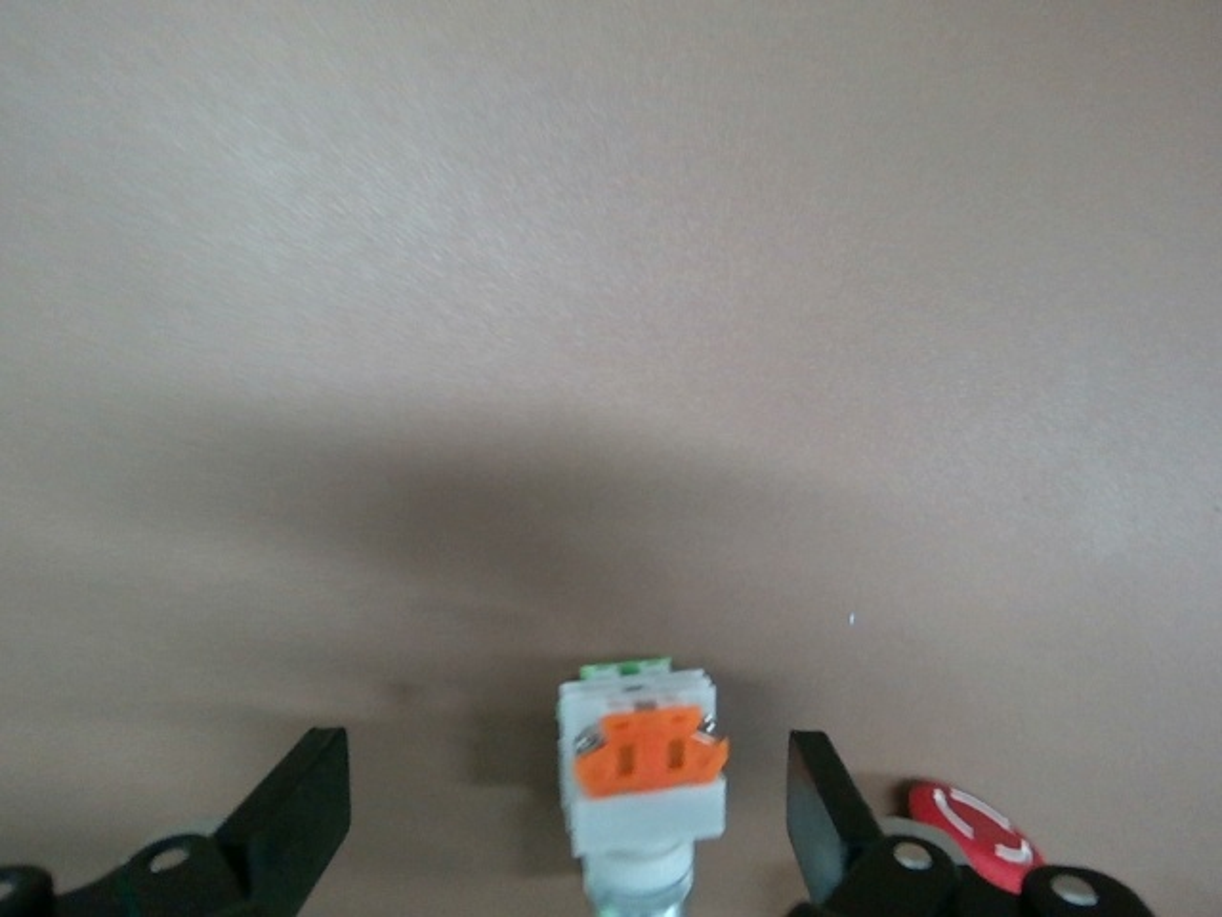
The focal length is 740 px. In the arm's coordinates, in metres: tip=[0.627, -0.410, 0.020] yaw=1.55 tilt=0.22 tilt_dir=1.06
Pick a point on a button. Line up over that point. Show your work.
Button: at (646, 774)
Where the gripper would land: (563, 719)
Error right in the image ≈ 0.018 m
Error up in the image ≈ -0.012 m
Image right, in the arm's axes = (cos(yaw), sin(yaw)) = (cos(1.55), sin(1.55)) = (0.021, 1.000)
Image up, in the arm's axes = (-sin(yaw), cos(yaw)) = (-1.000, 0.021)
Move = error right × image right + error up × image up = 0.018 × (0.021, 1.000) + (-0.012) × (-1.000, 0.021) = (0.012, 0.018) m
Goal = tip + move = (0.627, -0.410) + (0.012, 0.018) = (0.639, -0.392) m
Distance to move = √(0.012² + 0.018²) = 0.022 m
Lined up before moving (within 0.02 m)? 0.022 ≥ 0.02, so no
